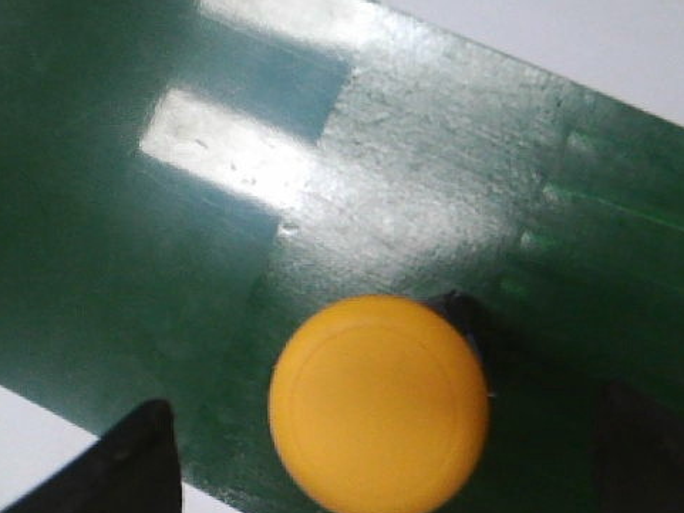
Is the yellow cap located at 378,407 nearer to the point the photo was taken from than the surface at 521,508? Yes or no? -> yes
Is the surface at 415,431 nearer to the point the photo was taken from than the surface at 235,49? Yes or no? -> yes
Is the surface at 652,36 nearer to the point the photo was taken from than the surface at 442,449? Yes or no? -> no
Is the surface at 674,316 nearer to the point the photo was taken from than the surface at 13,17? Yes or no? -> yes
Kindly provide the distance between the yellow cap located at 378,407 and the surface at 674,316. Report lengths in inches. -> 4.5 inches
